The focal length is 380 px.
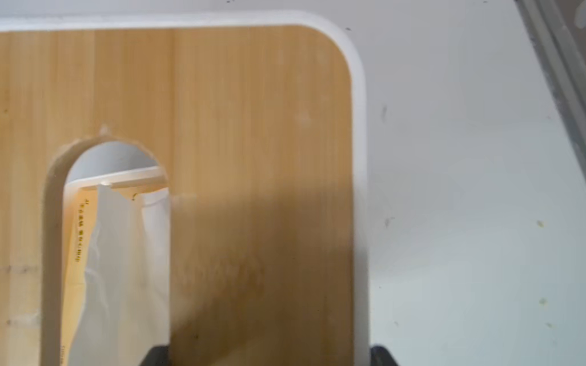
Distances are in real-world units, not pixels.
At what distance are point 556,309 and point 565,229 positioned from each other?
55 millimetres

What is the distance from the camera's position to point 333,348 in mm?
81

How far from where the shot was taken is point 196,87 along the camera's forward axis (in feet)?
0.291

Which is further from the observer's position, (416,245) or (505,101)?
(505,101)

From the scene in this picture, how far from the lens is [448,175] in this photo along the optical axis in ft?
1.022

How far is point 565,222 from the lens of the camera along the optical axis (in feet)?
0.997

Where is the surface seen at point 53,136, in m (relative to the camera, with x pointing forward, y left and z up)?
(0.089, 0.058, 0.011)

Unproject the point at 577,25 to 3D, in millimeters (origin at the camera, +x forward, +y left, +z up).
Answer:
(388, -279, 146)

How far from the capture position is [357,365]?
82 millimetres

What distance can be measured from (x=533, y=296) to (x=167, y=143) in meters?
0.295

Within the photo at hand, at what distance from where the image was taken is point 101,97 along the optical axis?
3.50 inches

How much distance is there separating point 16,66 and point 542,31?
0.454 m

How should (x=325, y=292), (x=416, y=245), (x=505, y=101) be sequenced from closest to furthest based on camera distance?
(x=325, y=292) → (x=416, y=245) → (x=505, y=101)

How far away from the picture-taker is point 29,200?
0.089 meters

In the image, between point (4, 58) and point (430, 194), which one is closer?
point (4, 58)

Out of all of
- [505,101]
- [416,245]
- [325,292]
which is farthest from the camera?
[505,101]

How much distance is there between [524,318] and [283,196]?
0.889 feet

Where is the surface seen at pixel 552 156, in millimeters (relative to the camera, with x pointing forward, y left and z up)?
(316, -202, 21)

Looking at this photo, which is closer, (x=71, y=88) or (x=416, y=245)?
(x=71, y=88)

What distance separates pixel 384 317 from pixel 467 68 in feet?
0.676

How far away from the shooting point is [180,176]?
0.284ft

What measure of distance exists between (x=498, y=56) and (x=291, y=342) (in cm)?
33.9

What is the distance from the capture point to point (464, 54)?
339mm
